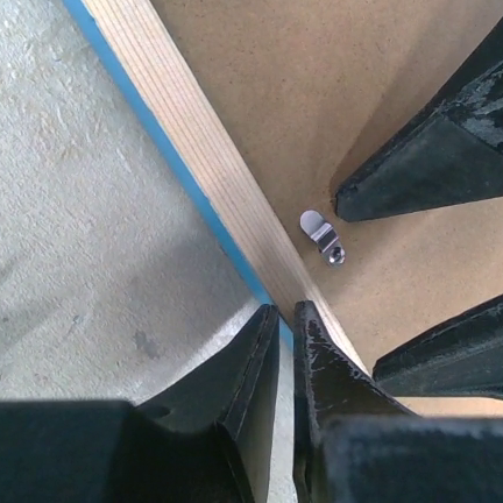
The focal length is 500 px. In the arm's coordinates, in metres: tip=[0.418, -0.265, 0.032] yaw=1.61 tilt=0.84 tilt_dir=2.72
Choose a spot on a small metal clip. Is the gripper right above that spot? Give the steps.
Small metal clip: at (314, 226)
Spot straight below the gripper: (264, 299)
Gap right in the image ≈ 0.013 m
Gap up in the image ≈ 0.025 m
Image right, in the arm's axes = (cos(yaw), sin(yaw)) = (cos(1.61), sin(1.61)) = (-0.039, 0.999)
Image up, in the arm's axes = (-sin(yaw), cos(yaw)) = (-0.999, -0.039)
Move = gap right × image right + gap up × image up = 0.013 × (-0.039, 0.999) + 0.025 × (-0.999, -0.039) = (-0.025, 0.012) m
New position = tip + move = (0.418, -0.265) + (-0.025, 0.012) = (0.393, -0.253) m
Distance to move = √((-0.025)² + 0.012²) = 0.028 m
Lined up (within 0.02 m)? 0.028 ≥ 0.02, so no
